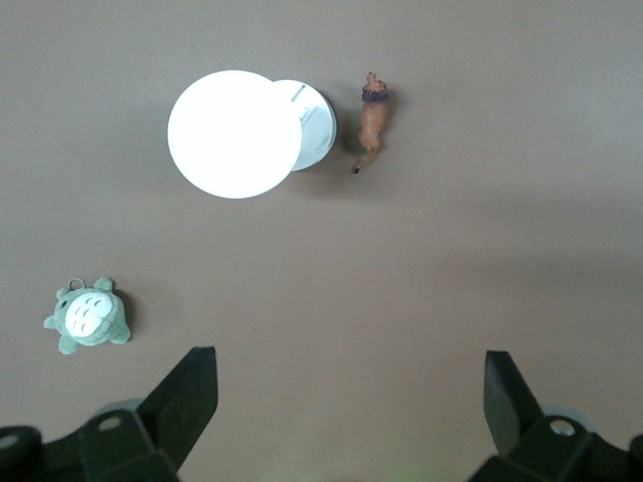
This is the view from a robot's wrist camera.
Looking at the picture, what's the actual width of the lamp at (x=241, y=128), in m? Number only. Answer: 0.109
